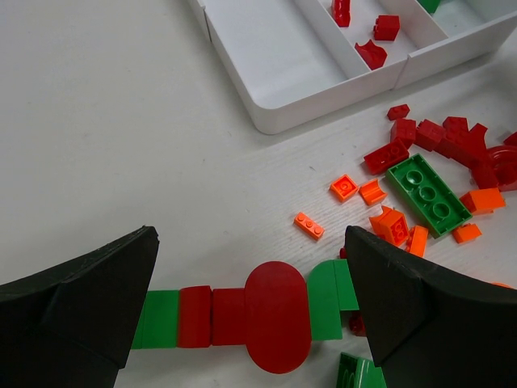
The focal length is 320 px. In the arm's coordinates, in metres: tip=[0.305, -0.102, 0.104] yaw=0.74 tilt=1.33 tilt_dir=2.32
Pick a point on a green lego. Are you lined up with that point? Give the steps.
Green lego: at (321, 288)
Spot straight below the gripper: (255, 261)
Gap right in the picture ≈ 0.041 m
Gap up in the picture ≈ -0.016 m
Picture right, in the arm's axes = (cos(yaw), sin(yaw)) = (cos(0.74), sin(0.74)) = (0.738, 0.674)
Picture up, in the arm's axes = (-sin(yaw), cos(yaw)) = (-0.674, 0.738)
Move = gap right × picture right + gap up × picture up = 0.041 × (0.738, 0.674) + (-0.016) × (-0.674, 0.738) = (0.041, 0.016) m
Target = tip + move = (0.305, -0.102) + (0.041, 0.016) = (0.346, -0.086) m
Length of the move = √(0.041² + 0.016²) = 0.044 m
Lined up (within 0.02 m)? 0.044 ≥ 0.02, so no
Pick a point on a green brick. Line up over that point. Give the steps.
Green brick: at (435, 204)
Spot straight below the gripper: (255, 261)
Gap right in the picture ≈ 0.136 m
Gap up in the picture ≈ 0.050 m
Picture right, in the arm's axes = (cos(yaw), sin(yaw)) = (cos(0.74), sin(0.74)) = (0.738, 0.674)
Picture up, in the arm's axes = (-sin(yaw), cos(yaw)) = (-0.674, 0.738)
Move = gap right × picture right + gap up × picture up = 0.136 × (0.738, 0.674) + 0.050 × (-0.674, 0.738) = (0.067, 0.129) m
Target = tip + move = (0.305, -0.102) + (0.067, 0.129) = (0.372, 0.027) m
Length of the move = √(0.067² + 0.129²) = 0.145 m
Lined up before the move (within 0.02 m)? 0.145 ≥ 0.02, so no
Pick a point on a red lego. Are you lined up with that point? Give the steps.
Red lego: at (386, 27)
Spot straight below the gripper: (255, 261)
Gap right in the picture ≈ 0.125 m
Gap up in the picture ≈ 0.229 m
Picture right, in the arm's axes = (cos(yaw), sin(yaw)) = (cos(0.74), sin(0.74)) = (0.738, 0.674)
Picture up, in the arm's axes = (-sin(yaw), cos(yaw)) = (-0.674, 0.738)
Move = gap right × picture right + gap up × picture up = 0.125 × (0.738, 0.674) + 0.229 × (-0.674, 0.738) = (-0.062, 0.253) m
Target = tip + move = (0.305, -0.102) + (-0.062, 0.253) = (0.243, 0.151) m
Length of the move = √((-0.062)² + 0.253²) = 0.260 m
Lined up (within 0.02 m)? 0.260 ≥ 0.02, so no
